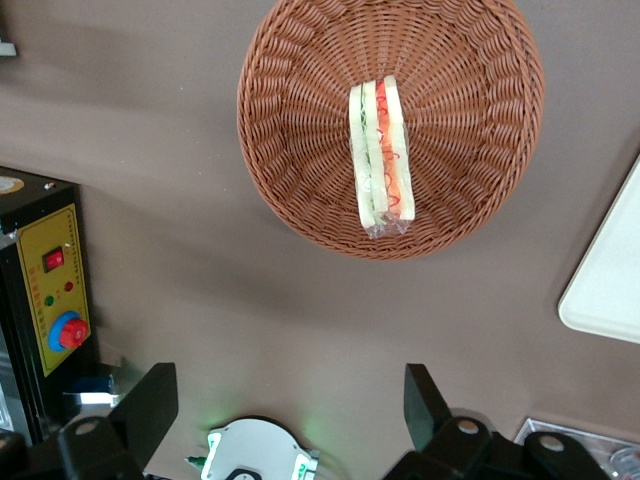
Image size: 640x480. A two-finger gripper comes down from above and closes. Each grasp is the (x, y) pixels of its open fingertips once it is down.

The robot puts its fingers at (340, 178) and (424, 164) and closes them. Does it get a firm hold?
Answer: Yes

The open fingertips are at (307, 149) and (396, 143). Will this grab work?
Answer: No

